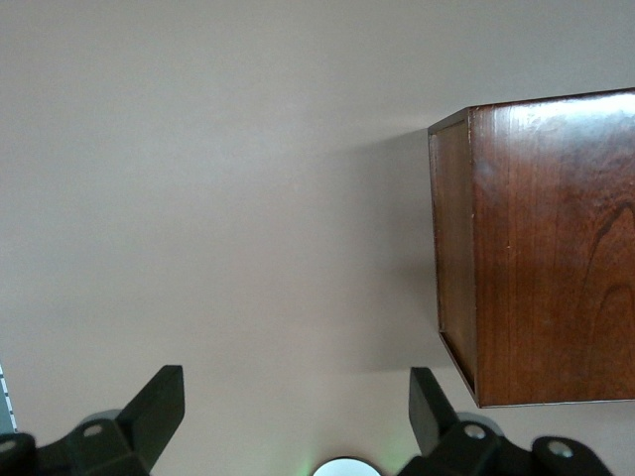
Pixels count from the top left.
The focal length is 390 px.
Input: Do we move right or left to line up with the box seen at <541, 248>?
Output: I'm going with right.
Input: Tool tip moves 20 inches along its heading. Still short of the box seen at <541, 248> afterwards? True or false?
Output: False
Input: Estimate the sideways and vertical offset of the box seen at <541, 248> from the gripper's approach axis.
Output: The gripper should go 9.7 inches right and 1.3 inches up.
